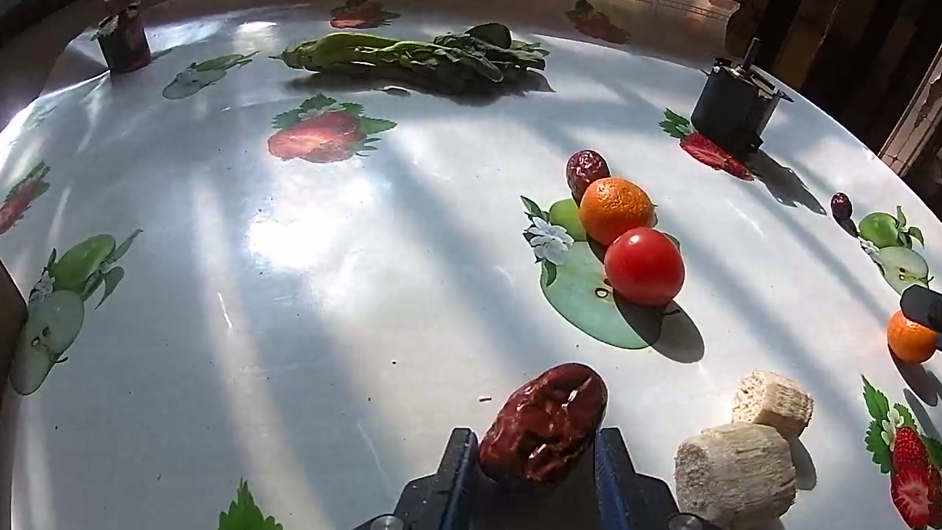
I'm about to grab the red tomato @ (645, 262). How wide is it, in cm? Around 3.2 centimetres across.
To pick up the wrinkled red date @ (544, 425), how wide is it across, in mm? About 23 millimetres, judging by the image.
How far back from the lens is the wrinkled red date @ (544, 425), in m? I'd estimate 0.110 metres.
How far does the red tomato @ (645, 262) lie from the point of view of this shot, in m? 0.162 metres, roughly.
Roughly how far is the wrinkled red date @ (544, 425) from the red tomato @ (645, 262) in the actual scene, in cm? Just about 8.0 centimetres.
